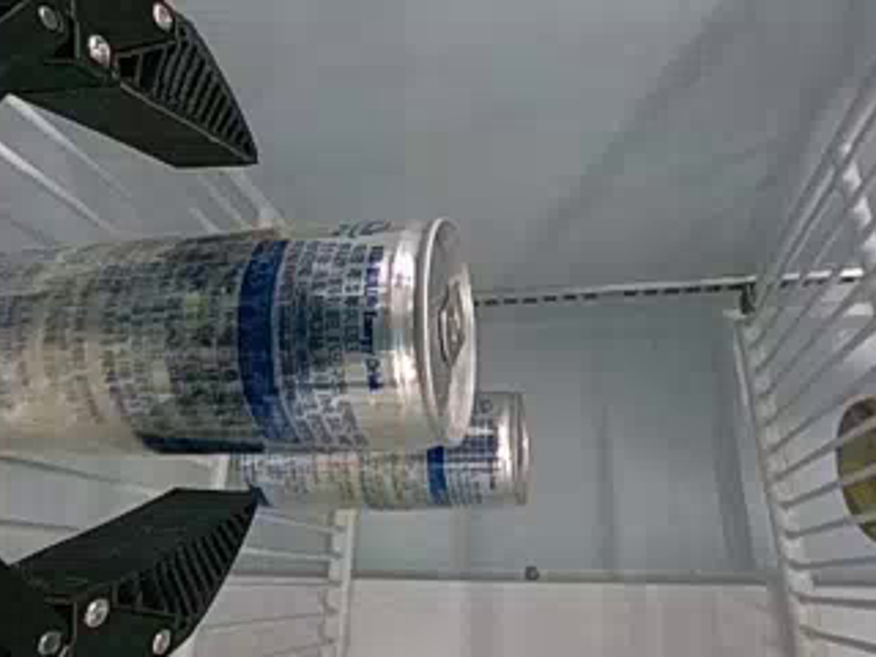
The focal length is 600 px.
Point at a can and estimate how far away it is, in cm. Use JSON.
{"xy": [253, 340], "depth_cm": 11.6}
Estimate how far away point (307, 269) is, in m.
0.118
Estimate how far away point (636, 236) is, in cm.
35.4
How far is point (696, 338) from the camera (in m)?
0.433
